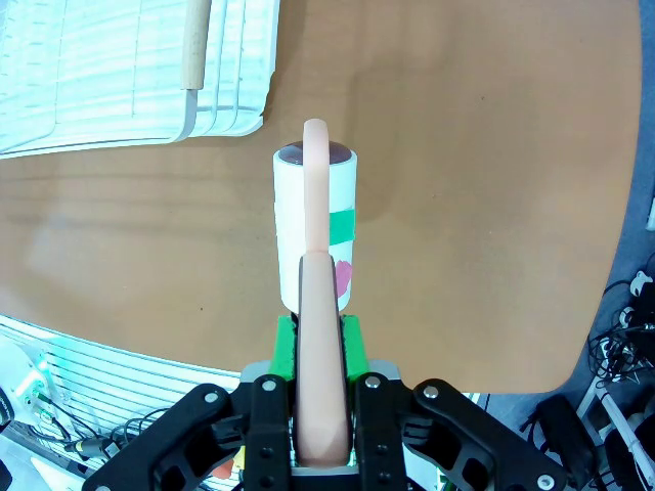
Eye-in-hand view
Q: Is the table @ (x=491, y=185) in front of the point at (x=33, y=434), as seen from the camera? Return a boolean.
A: true
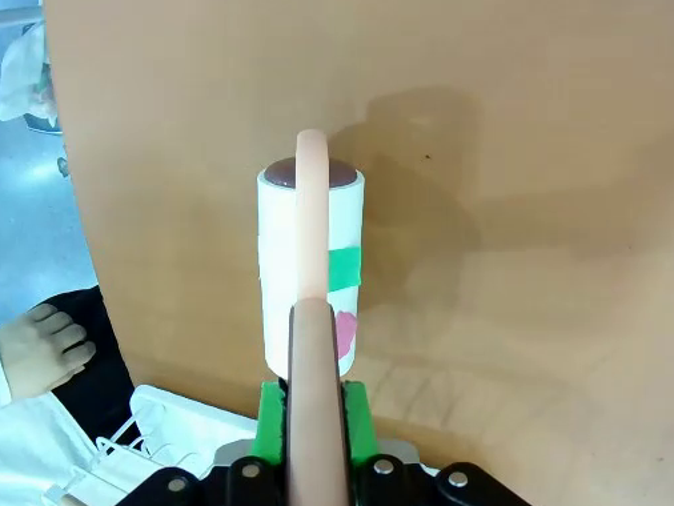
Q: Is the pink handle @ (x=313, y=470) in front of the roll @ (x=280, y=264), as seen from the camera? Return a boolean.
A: true
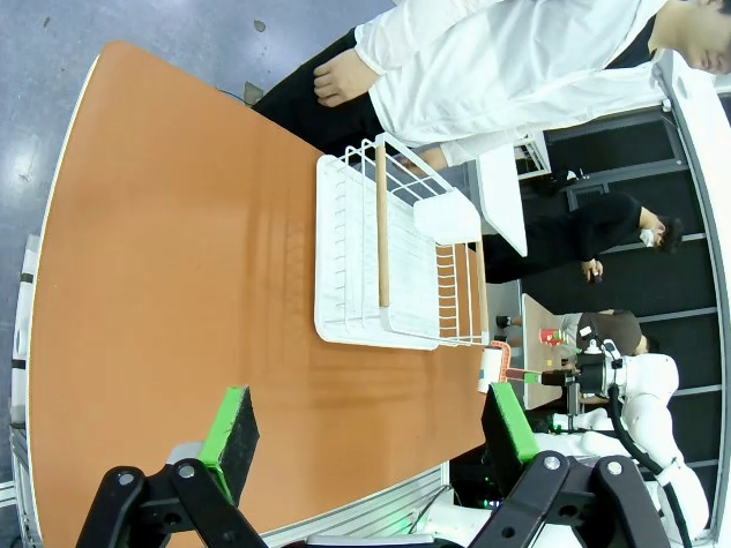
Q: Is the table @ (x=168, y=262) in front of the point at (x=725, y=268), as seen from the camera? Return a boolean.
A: true
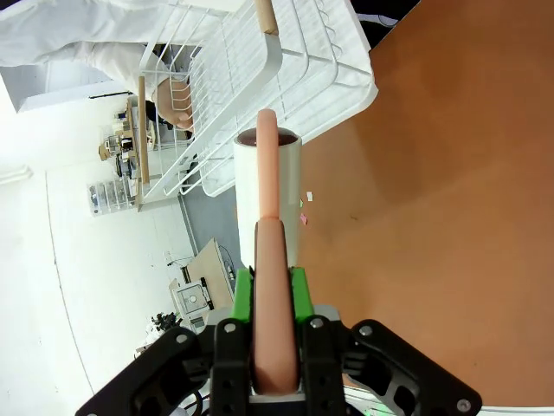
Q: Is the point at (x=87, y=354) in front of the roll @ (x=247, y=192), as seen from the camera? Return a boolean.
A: false
